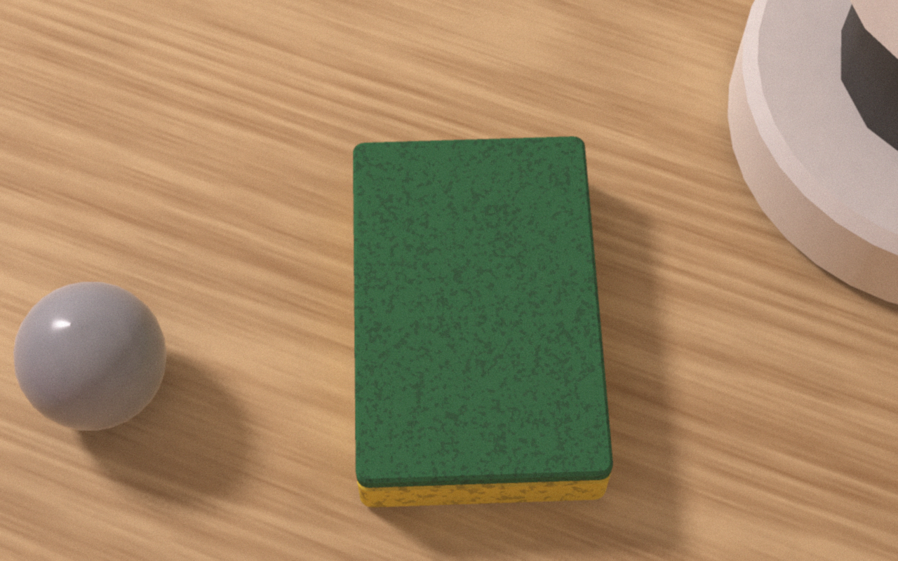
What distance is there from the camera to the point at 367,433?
0.421 m

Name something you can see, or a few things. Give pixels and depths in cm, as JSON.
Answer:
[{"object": "ball", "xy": [90, 355], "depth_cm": 41.3}]

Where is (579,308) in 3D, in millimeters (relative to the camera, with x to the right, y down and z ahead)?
(38, 8, 438)

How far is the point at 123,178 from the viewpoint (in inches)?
19.11

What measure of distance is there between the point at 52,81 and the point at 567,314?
193mm

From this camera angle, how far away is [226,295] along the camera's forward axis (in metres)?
0.467

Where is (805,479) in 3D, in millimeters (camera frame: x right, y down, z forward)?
(104, 58, 440)

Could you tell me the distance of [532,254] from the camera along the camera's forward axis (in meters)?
0.446

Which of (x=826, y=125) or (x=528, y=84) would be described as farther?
(x=528, y=84)

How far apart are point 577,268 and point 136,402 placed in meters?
0.132

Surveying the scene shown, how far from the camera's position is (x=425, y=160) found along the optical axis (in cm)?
46.0

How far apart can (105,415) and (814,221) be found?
8.45 inches

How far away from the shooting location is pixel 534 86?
1.644 feet

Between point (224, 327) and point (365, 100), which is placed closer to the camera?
point (224, 327)

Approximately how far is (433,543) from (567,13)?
191 millimetres

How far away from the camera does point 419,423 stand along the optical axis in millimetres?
422

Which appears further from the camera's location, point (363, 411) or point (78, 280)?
point (78, 280)

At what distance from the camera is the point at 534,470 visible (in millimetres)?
416
